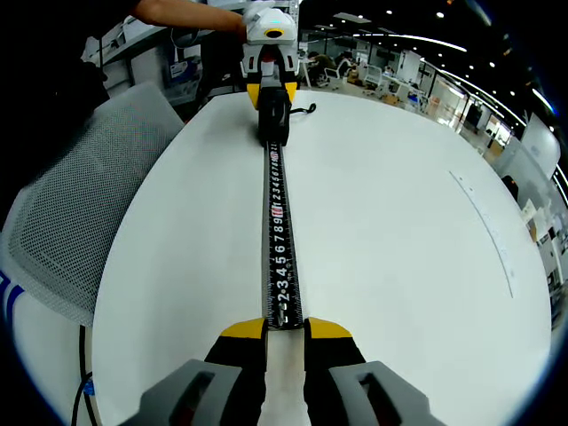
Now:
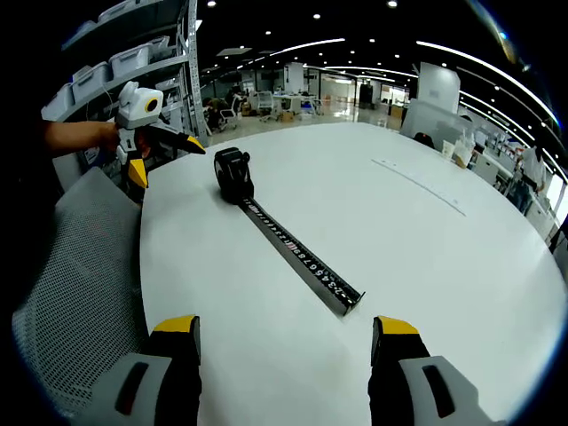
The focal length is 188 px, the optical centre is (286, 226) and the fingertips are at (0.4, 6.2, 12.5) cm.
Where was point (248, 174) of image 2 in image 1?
[286, 118]
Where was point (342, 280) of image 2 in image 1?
[296, 287]
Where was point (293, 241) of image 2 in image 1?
[283, 208]
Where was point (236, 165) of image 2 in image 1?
[273, 104]
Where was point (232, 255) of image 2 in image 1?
[219, 195]
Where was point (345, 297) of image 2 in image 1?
[282, 310]
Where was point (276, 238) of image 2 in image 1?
[268, 195]
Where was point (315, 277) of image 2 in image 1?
[270, 263]
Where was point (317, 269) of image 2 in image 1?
[282, 254]
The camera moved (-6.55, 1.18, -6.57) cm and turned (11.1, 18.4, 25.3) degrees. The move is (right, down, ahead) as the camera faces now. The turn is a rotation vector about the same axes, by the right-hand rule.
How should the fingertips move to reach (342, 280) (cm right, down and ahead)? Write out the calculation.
Match in image 1: (296, 287)
Lens distortion: small
Without the rotation = (296, 287) rotated by (-11.1, -18.4, -25.3) degrees = (271, 333)
Shift in x = 271 - 342 = -71 px
Pixels from centre = 271 - 286 = -15 px
Depth = (focal length × move right - pixels from centre × move ahead) / shift = (188 × (-6.55) - (-15) × (-6.57)) / (-71) = (-1231.4 - 98.55) / (-71) = -1329.95 / (-71) = 18.7 cm
Right of the camera ≈ 5.9 cm
Down from the camera ≈ 5.8 cm
From the fingertips = (right, down, depth) - fingertips = (5.9, 5.8, 18.7) - (0.4, 6.2, 12.5) = (5.5, -0.4, 6.2) cm
Would the fingertips close on that exact spot? no
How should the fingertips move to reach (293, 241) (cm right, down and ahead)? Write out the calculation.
Match in image 1: (283, 208)
Lens distortion: small
Without the rotation = (283, 208) rotated by (-11.1, -18.4, -25.3) degrees = (222, 261)
Shift in x = 222 - 293 = -71 px
Pixels from centre = 222 - 286 = -64 px
Depth = (focal length × move right - pixels from centre × move ahead) / shift = (188 × (-6.55) - (-64) × (-6.57)) / (-71) = (-1231.4 - 420.48) / (-71) = -1651.88 / (-71) = 23.3 cm
Right of the camera = (x - centre x) × depth / focal length = (293 - 286) × 23.3 / 188 = 0.9 cm
Down from the camera = (y - centre y) × depth / focal length = (241 - 226) × 23.3 / 188 = 1.9 cm
From the fingertips = (right, down, depth) - fingertips = (0.9, 1.9, 23.3) - (0.4, 6.2, 12.5) = (0.5, -4.3, 10.8) cm
Would the fingertips close on that exact spot? no
